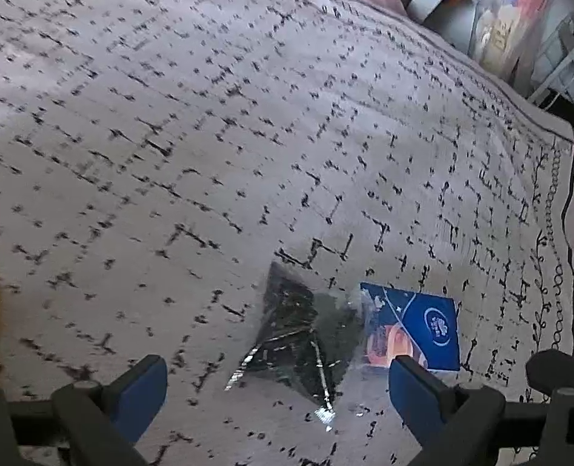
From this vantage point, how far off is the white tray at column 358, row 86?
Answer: I can't tell, because I don't see any white tray.
Guess how far point column 329, row 311 is from the lens.
Answer: 24 centimetres
Estimate the real-world distance between point column 271, row 457 and the patterned bedspread at column 176, row 106.
Answer: 25 centimetres
Say the depth of point column 296, row 389.
Answer: 22 centimetres
